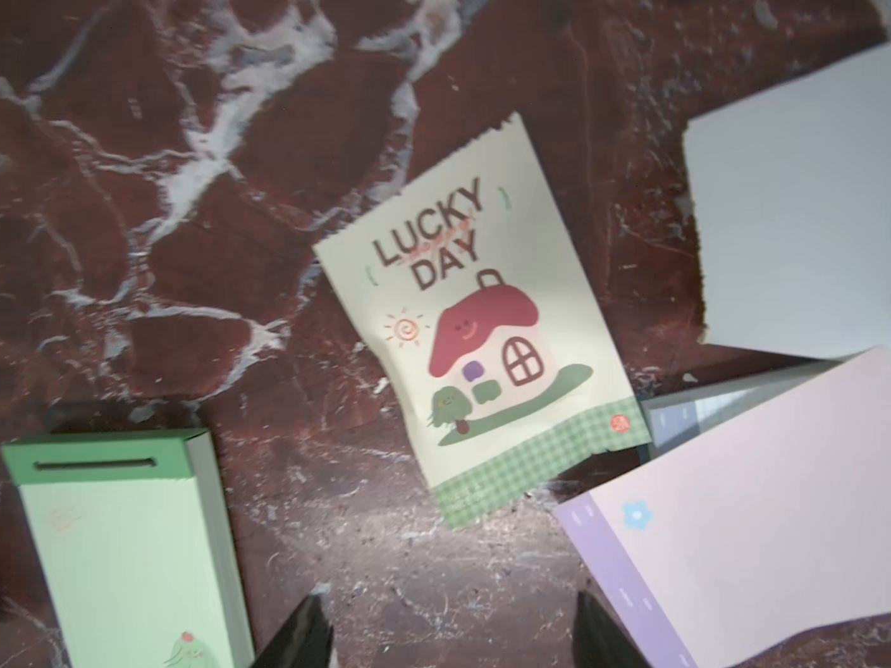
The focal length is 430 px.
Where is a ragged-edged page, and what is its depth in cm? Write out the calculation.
Position in the image: (480, 342)
Opposite edges: (415, 178), (552, 476)
Apparent span = sqrt((552 - 415)^2 + (476 - 178)^2) = 328 px
True span ≈ 12.5 cm
Distance from the camera = focal length * true span / apparent span = 430 * 12.5 / 328 = 16.4 cm
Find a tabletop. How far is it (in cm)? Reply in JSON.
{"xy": [112, 197], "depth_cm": 18.2}
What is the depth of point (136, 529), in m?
0.195
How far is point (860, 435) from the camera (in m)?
0.144
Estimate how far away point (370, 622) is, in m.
0.209
